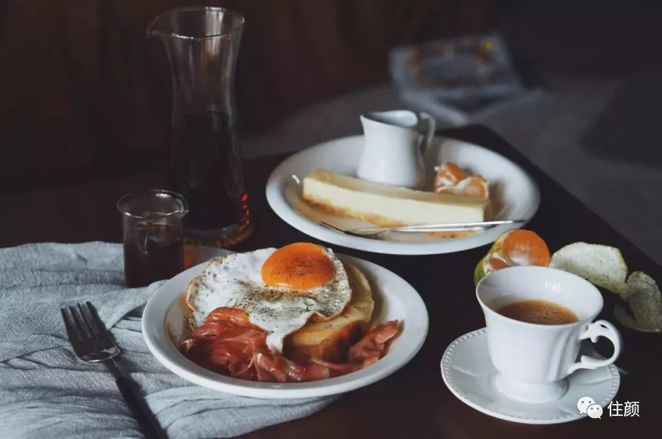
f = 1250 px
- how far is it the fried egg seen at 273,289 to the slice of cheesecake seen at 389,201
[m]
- Somewhere around 0.222 metres.
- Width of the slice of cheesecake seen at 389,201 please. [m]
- That'd be about 0.037 metres.
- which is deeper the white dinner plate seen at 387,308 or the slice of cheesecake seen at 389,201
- The slice of cheesecake, by depth.
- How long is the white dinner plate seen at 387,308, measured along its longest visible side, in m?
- I make the white dinner plate seen at 387,308 about 0.208 metres.
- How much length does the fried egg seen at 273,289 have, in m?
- It's about 0.124 metres long.
